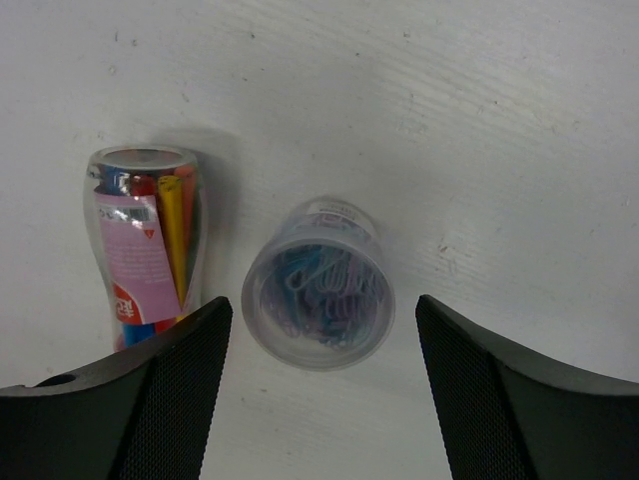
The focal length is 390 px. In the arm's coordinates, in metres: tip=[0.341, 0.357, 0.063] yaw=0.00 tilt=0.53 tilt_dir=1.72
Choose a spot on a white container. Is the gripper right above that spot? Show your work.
White container: at (318, 297)
Where the gripper would land: (324, 289)
Offset right in the picture ≈ -0.003 m
Offset up in the picture ≈ -0.003 m
Picture right, in the arm's axes = (cos(yaw), sin(yaw)) = (cos(0.00), sin(0.00)) = (1.000, 0.000)
Picture up, in the arm's axes = (-sin(yaw), cos(yaw)) = (0.000, 1.000)
Move = offset right * picture right + offset up * picture up = -0.003 * (1.000, 0.000) + (-0.003) * (0.000, 1.000) = (-0.003, -0.003) m
Target = tip + move = (0.341, 0.357) + (-0.003, -0.003) = (0.338, 0.354) m
Distance to move = sqrt((-0.003)^2 + (-0.003)^2) = 0.004 m
Lined up (within 0.02 m)? 0.004 < 0.02, so yes
